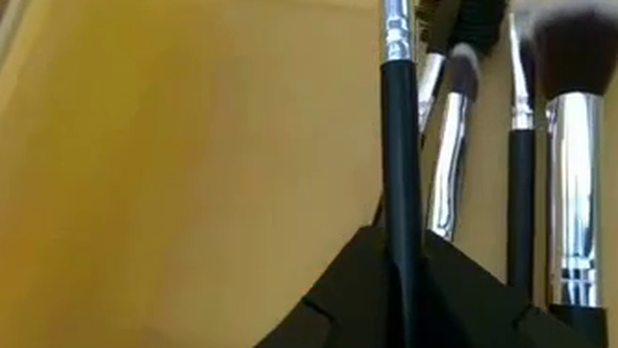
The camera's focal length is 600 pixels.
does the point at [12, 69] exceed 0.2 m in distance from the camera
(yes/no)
No.
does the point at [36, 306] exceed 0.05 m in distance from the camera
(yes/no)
Yes.
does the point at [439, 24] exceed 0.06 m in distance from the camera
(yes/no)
Yes.
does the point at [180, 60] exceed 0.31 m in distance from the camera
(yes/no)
No.
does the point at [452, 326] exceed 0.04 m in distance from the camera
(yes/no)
Yes.
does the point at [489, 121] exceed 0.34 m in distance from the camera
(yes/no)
No.
